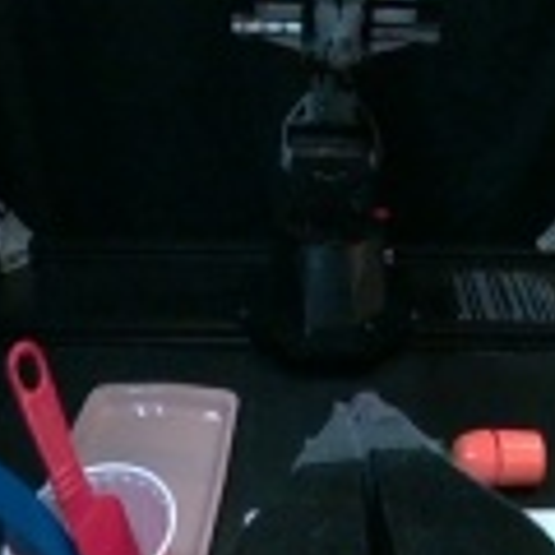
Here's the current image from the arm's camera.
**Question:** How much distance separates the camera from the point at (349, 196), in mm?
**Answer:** 704 mm

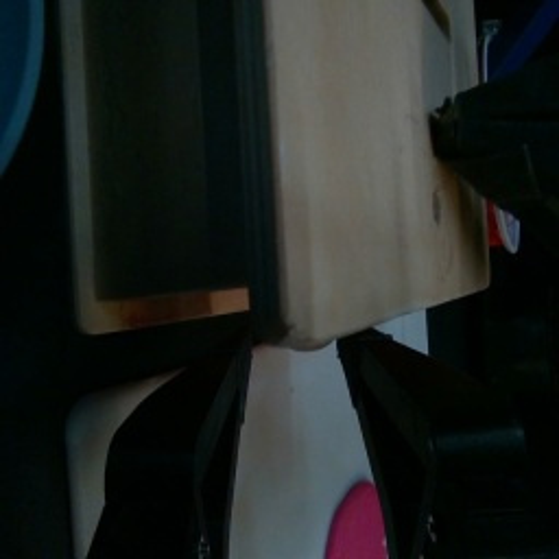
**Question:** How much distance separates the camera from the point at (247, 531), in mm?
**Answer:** 177 mm

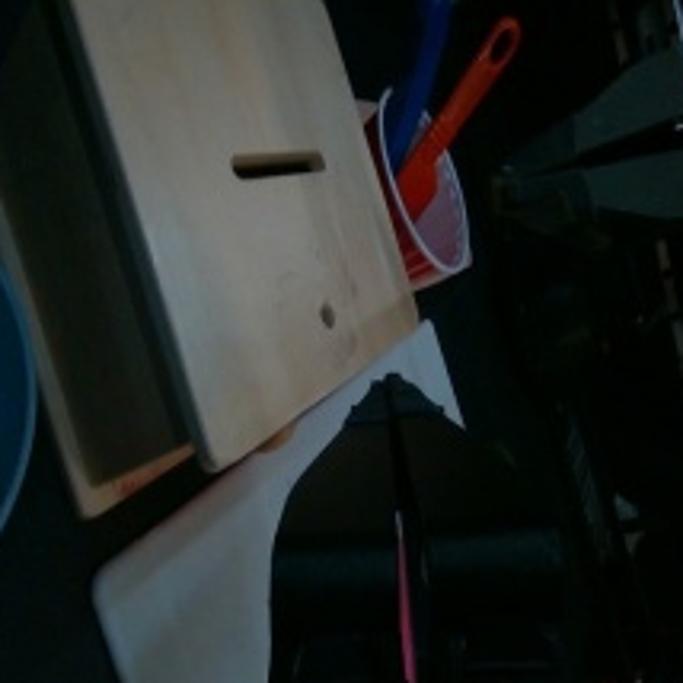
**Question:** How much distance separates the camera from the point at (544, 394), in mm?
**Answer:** 646 mm

